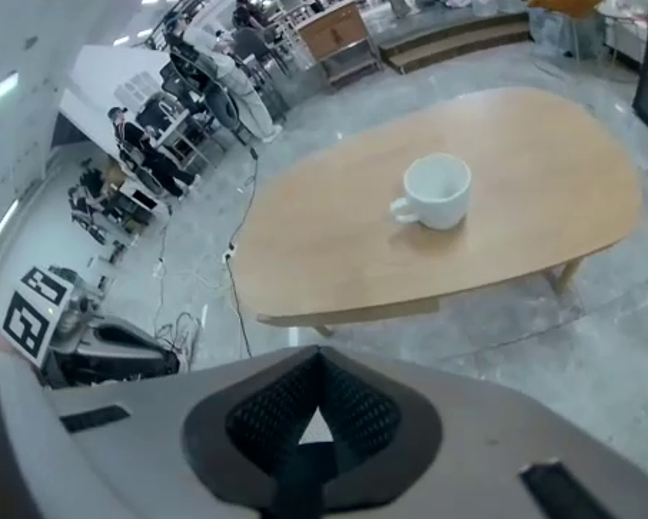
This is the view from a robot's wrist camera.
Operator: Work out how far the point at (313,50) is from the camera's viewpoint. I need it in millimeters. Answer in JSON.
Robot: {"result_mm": 1585}
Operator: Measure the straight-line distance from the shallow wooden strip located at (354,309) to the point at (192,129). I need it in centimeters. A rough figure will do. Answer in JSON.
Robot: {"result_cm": 396}
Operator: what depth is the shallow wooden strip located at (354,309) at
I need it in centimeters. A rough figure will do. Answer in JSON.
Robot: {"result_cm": 40}
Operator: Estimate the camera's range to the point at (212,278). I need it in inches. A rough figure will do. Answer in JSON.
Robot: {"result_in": 60}
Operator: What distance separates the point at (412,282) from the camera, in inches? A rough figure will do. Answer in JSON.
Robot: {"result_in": 14}
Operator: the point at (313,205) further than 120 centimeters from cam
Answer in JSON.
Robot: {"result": false}
